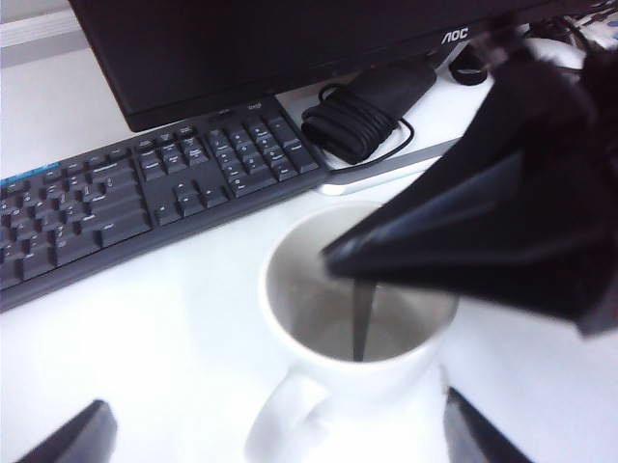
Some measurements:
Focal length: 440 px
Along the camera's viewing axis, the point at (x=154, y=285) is 33.5 cm out.
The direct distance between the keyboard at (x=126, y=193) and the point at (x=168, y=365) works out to 15.3 cm.
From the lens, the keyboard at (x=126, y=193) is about 36.6 cm away.
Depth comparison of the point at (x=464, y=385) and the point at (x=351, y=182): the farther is the point at (x=351, y=182).
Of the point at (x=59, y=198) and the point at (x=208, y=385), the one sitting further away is the point at (x=59, y=198).
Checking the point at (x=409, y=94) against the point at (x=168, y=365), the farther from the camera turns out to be the point at (x=409, y=94).
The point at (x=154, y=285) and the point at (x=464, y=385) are 23.0 cm apart.
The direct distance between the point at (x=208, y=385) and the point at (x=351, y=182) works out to 20.2 cm.
